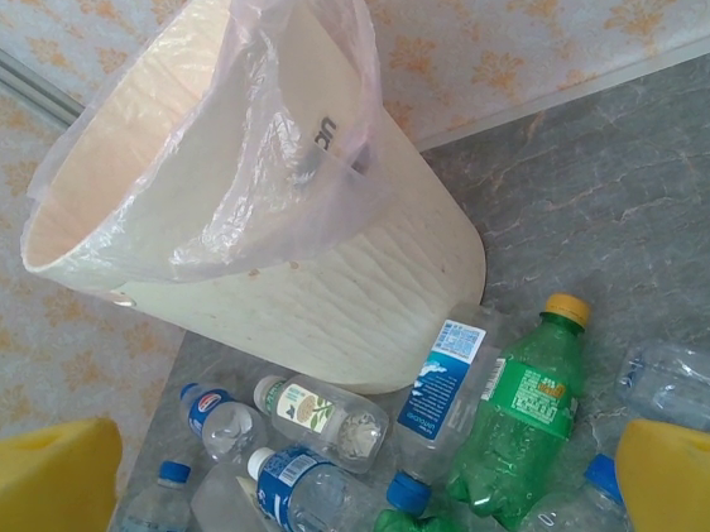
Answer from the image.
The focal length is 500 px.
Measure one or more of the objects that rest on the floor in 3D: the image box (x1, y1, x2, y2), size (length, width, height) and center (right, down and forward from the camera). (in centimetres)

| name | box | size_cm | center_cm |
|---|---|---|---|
| green plastic bottle | [447, 294, 590, 532] | [15.6, 5.0, 6.1] | [12.7, 9.7, 33.5] |

